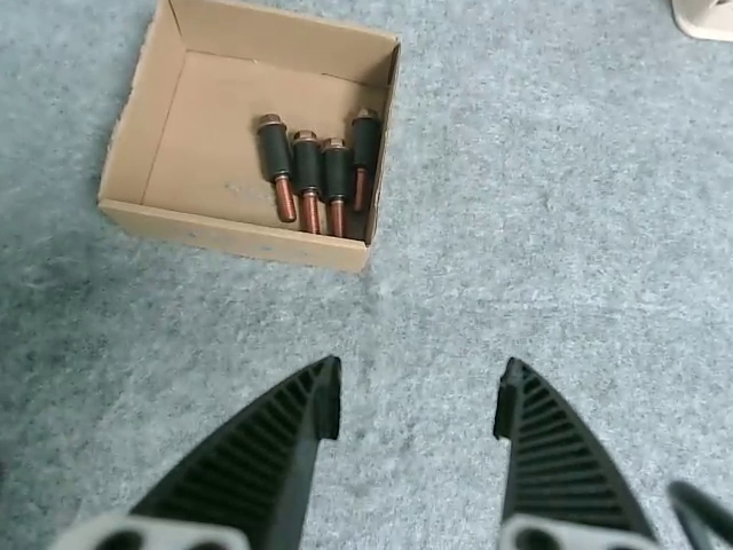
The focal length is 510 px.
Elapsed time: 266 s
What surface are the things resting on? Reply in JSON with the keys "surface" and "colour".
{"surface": "felt-like fabric or carpet", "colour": "grey"}
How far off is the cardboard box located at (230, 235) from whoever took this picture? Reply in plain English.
It's roughly 11.9 inches from the lens.
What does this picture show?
It shows a gripper's open black fingers over a grey surface, with an open cardboard box of bolts ahead of them.
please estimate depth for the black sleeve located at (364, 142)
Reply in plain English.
13.9 inches or so.
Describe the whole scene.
An open cardboard box holding four bolts with dark sleeves and copper-coloured threaded ends sits on a grey, felt-like surface. The two black, ridged fingers of a gripper reach in from the bottom of the view. Part of a pale object shows in the top right corner.
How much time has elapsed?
266 seconds
